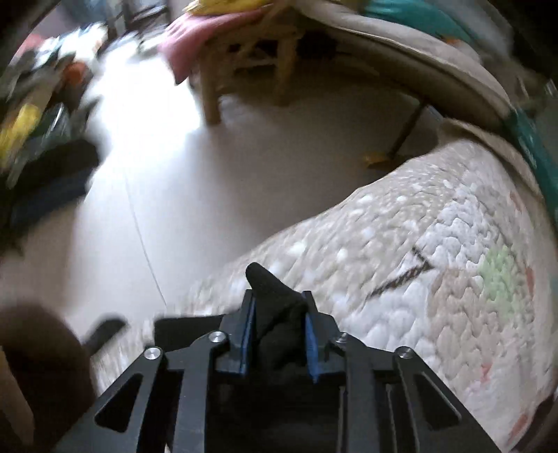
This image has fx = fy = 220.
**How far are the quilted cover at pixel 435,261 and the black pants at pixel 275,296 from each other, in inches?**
5

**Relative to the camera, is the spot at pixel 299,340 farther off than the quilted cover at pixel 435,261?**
No.

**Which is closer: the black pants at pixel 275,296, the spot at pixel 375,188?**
black pants at pixel 275,296

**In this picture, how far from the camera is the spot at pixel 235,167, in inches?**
21

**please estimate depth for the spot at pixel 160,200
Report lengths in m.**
0.50

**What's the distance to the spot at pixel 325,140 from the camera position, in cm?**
58

